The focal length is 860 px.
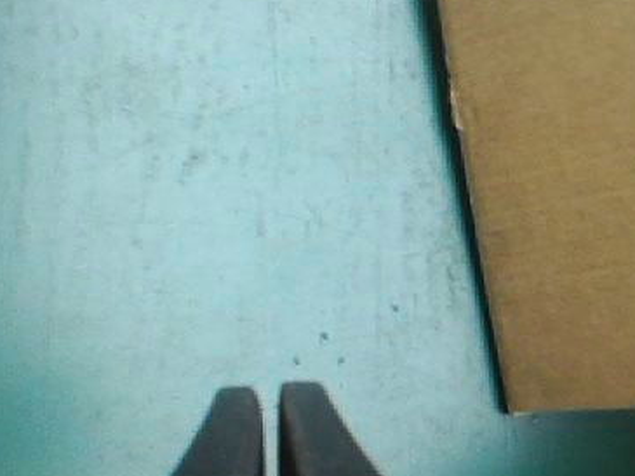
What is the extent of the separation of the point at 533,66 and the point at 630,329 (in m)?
0.094

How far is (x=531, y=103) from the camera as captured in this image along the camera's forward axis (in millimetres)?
304

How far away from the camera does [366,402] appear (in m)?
0.309

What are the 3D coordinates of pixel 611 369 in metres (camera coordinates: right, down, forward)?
(0.097, 0.043, 0.294)

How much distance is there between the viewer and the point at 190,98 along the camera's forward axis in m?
0.294

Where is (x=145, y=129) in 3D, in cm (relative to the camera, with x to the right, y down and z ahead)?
(-5.8, -3.7, 28.7)

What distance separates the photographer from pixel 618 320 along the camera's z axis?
0.291m

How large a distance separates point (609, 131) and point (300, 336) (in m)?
0.124

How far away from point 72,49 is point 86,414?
11.9 cm

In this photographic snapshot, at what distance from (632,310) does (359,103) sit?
0.384 ft

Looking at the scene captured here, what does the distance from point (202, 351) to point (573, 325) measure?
0.126 m

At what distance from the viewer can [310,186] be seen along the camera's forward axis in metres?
0.309

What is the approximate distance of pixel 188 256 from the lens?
28.9 cm

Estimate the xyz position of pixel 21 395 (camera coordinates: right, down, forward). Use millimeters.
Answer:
(-91, 49, 262)

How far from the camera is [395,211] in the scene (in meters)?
0.320

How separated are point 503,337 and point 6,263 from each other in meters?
0.175

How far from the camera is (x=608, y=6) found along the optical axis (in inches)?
11.27

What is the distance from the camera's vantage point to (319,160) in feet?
1.018
